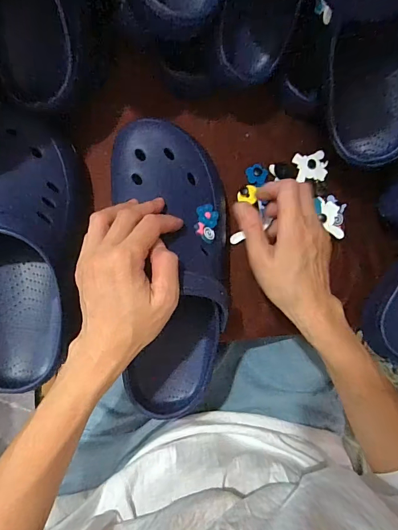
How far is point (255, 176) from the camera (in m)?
0.427
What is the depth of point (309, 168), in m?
0.431
